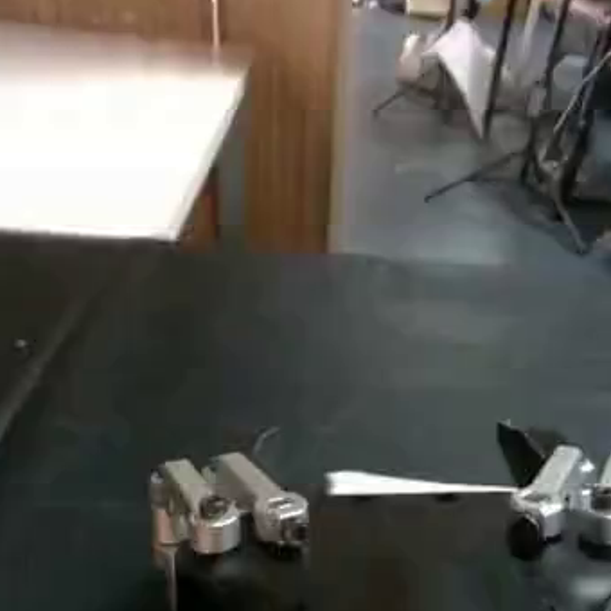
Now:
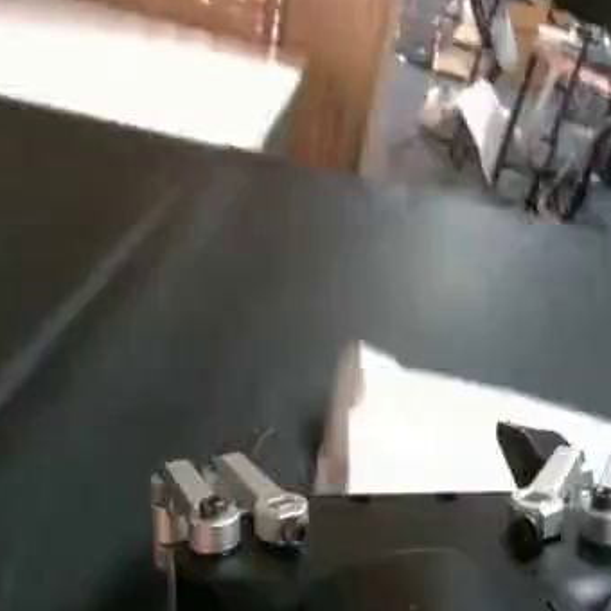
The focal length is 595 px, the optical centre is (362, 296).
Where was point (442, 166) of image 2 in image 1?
[429, 120]
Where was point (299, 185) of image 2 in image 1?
[239, 292]
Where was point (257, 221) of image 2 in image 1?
[175, 390]
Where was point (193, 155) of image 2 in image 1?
[86, 266]
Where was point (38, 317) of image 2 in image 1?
out of view
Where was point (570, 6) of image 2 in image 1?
out of view
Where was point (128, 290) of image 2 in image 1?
out of view
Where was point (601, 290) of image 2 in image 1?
out of view
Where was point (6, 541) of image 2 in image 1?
out of view
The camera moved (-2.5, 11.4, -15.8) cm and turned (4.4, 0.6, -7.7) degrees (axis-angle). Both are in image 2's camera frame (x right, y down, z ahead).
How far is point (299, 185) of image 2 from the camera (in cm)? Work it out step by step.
Match in image 1: (239, 292)
Lens distortion: small
With the camera's turn undone = (239, 292) rotated by (-4.4, -0.6, 7.7) degrees = (231, 321)
Parallax in y = 321 - 185 = 136 px
Pixels from centre = 321 - 296 = 25 px
Depth = (focal length * move down - pixels from centre * move ahead) / parallax = (595 * 11.4 - 25 * (-15.8)) / 136 = (6783 - (-395)) / 136 = 7178 / 136 = 52.8 cm
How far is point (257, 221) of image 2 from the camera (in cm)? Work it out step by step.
Match in image 1: (175, 390)
Lens distortion: small
With the camera's turn undone = (175, 390) rotated by (-4.4, -0.6, 7.7) degrees = (151, 411)
Parallax in y = 411 - 221 = 190 px
Pixels from centre = 411 - 296 = 115 px
Depth = (focal length * move down - pixels from centre * move ahead) / parallax = (595 * 11.4 - 115 * (-15.8)) / 190 = (6783 - (-1817)) / 190 = 8600 / 190 = 45.3 cm
